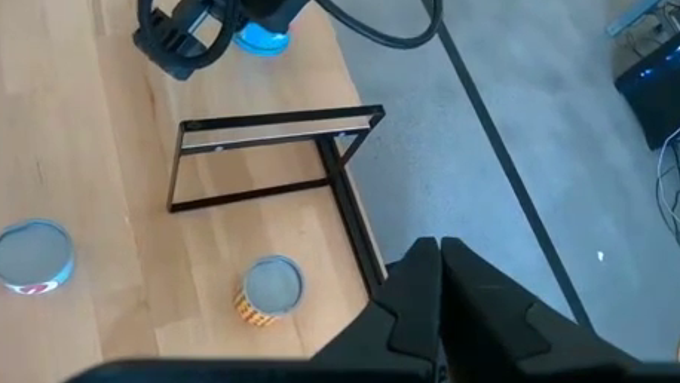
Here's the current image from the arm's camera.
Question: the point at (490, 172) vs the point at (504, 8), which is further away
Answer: point at (504, 8)

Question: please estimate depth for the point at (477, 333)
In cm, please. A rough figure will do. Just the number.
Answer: 7

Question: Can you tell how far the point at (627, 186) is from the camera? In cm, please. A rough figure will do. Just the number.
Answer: 225

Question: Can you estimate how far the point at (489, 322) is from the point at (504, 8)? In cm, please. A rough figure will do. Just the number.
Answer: 269

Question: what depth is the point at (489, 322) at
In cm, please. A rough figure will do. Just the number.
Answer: 7

